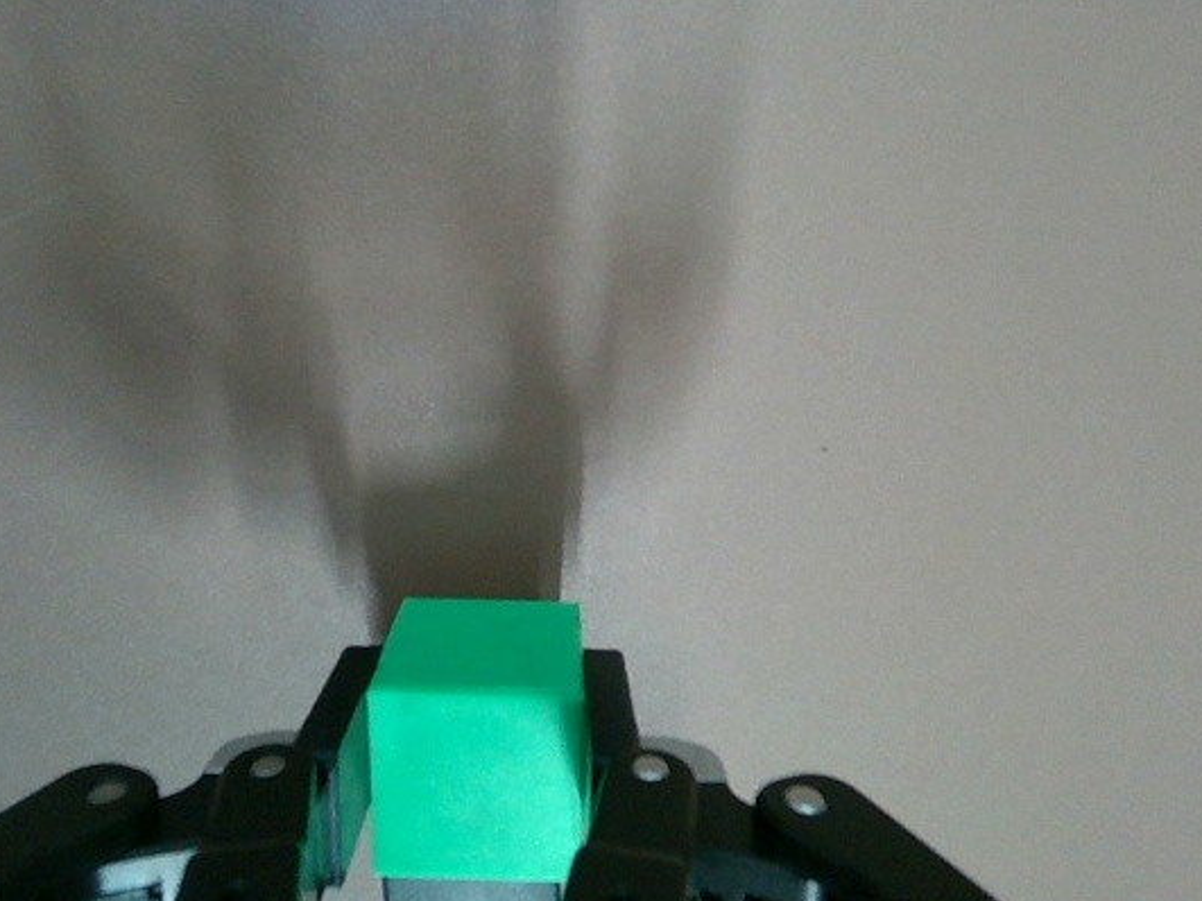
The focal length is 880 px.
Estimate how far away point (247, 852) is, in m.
0.093
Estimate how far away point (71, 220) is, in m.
0.153
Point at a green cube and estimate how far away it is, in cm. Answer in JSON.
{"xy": [476, 770], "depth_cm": 12.8}
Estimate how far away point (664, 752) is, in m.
0.121
